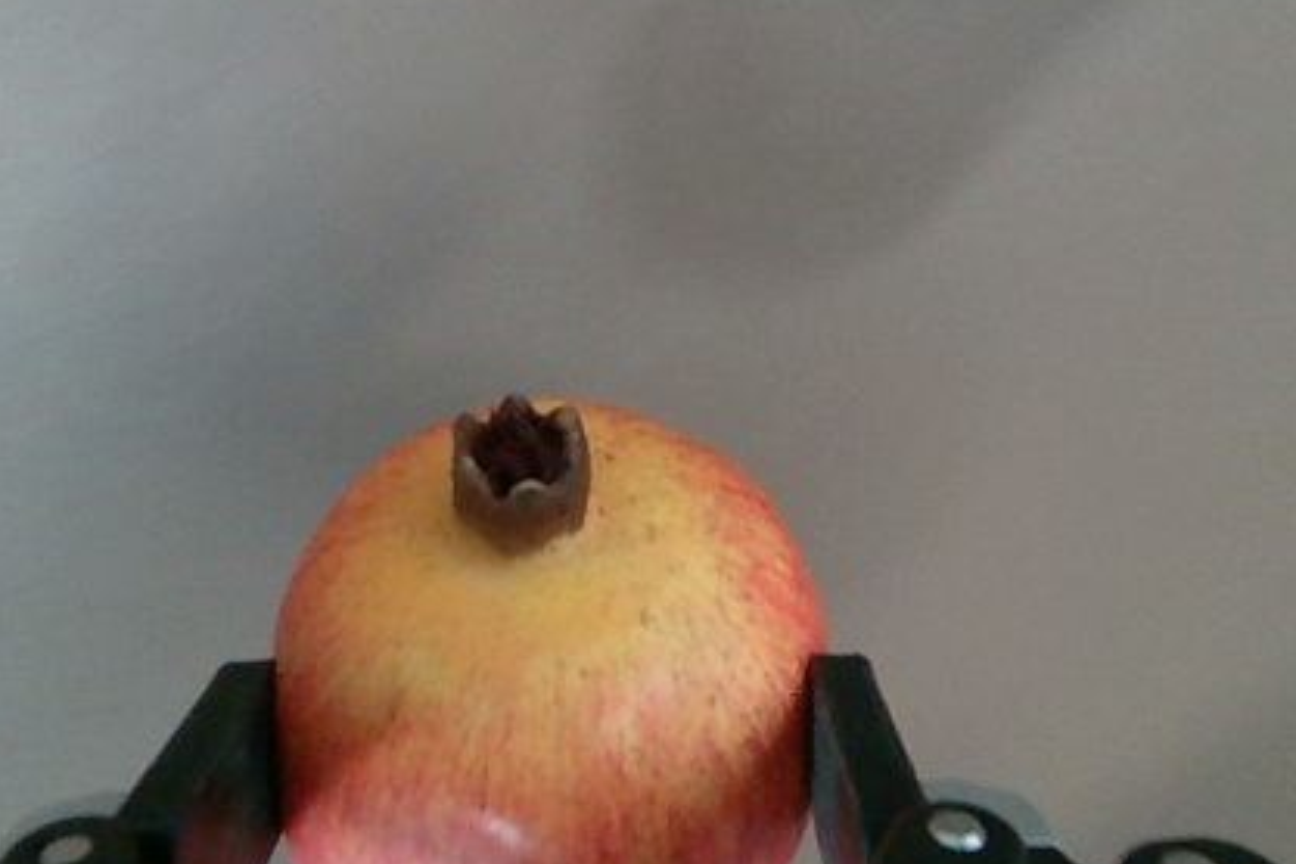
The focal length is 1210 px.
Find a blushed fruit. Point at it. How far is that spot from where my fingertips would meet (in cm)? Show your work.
Where the fingertips would meet: pixel (543, 700), depth ≈ 16.4 cm
Blushed fruit: pixel (548, 623), depth ≈ 12.7 cm
Forward = object depth - fingertip depth = 12.7 - 16.4 = -3.7 cm
Right of the fingertips ≈ 0.3 cm
Down from the fingertips ≈ -2.2 cm
Straight-line distance = √(forward² + right² + down²) = √((-3.7)² + 0.3² + (-2.2)²) = 4.3 cm
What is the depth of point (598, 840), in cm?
11.9
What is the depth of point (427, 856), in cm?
12.1
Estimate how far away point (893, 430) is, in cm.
30.2
